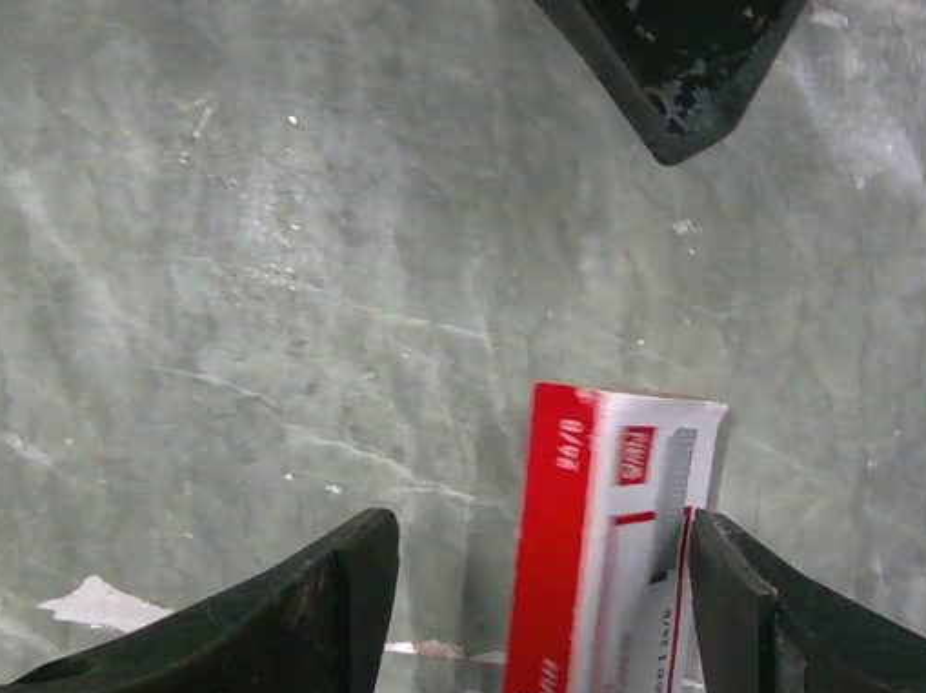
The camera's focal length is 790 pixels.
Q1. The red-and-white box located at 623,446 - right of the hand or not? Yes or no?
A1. yes

